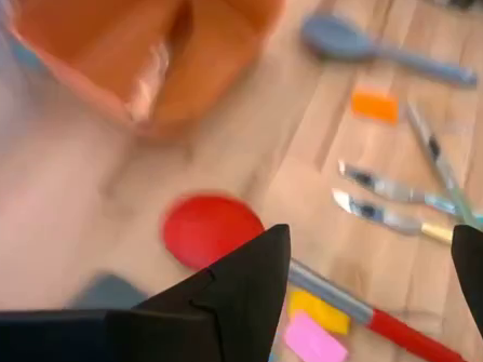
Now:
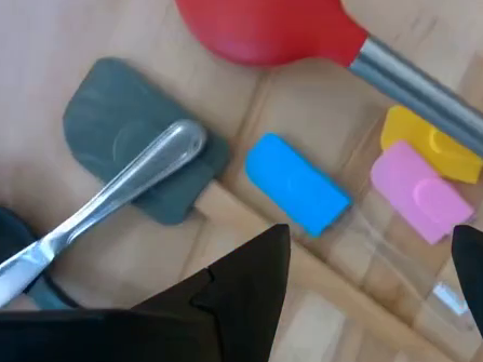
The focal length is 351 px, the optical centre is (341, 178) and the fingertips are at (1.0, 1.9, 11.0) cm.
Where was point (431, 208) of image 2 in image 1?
[323, 353]
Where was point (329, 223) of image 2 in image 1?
out of view
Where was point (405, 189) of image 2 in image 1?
[306, 343]
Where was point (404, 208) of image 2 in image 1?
[307, 356]
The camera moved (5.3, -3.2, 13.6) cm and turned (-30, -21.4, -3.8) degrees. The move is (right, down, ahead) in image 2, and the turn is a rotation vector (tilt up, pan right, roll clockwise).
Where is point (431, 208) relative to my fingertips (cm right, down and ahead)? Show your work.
In image 1: (323, 353)
Lens distortion: small
Without the rotation = (323, 353) rotated by (30, 21.4, 3.8) degrees = (451, 161)
Disparity in y = 161 - 208 = -47 px
Pixels from centre = 161 - 178 = -17 px
Depth = (focal length · move down - pixels from centre · move ahead) / disparity = (351 · (-3.2) - (-17) · 13.6) / (-47) = (-1123.2 - (-231.2)) / (-47) = -892 / (-47) = 19.0 cm
Right of the camera = (x - centre x) · depth / focal length = (431 - 341) · 19.0 / 351 = 4.9 cm
Down from the camera = (y - centre y) · depth / focal length = (208 - 178) · 19.0 / 351 = 1.6 cm
Offset = (right, down, depth) - fingertips = (4.9, 1.6, 19.0) - (1.0, 1.9, 11.0) = (3.9, -0.3, 8.0) cm
Between the fingers? no
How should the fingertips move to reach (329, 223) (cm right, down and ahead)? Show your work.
In image 1: out of view, so can't triangulate
Depth by eye ≈ 19.7 cm
Right of the camera = (x - centre x) · depth / focal length = (329 - 341) · 19.7 / 351 = -0.7 cm
Down from the camera = (y - centre y) · depth / focal length = (223 - 178) · 19.7 / 351 = 2.5 cm
Offset = (right, down, depth) - fingertips = (-0.7, 2.5, 19.7) - (1.0, 1.9, 11.0) = (-1.7, 0.6, 8.7) cm
Between the fingers? no
